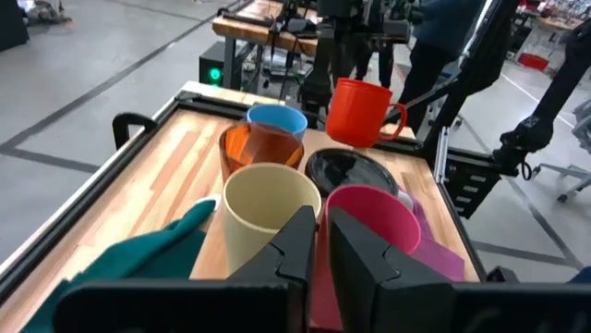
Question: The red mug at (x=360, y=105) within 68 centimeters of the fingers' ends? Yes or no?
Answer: yes

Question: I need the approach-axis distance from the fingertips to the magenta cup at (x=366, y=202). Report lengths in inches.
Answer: 5.5 inches or so.

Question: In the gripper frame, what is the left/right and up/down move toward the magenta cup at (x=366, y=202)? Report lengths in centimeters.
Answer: Shift 4.9 centimeters to the right and 6.1 centimeters down.

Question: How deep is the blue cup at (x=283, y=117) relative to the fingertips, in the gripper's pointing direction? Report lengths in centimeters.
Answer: 30.9 centimeters or so.

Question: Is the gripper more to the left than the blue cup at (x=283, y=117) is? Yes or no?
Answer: no

